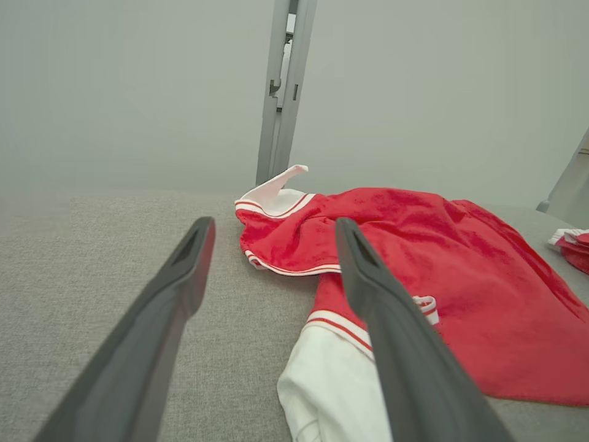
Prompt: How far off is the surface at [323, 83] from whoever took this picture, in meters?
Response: 0.684 m.

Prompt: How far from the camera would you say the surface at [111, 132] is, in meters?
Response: 0.626 m from the camera.

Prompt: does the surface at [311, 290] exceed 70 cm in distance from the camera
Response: No

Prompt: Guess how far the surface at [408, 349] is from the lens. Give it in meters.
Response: It's roughly 0.066 m from the lens.

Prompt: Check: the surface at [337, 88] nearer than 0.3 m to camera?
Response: No

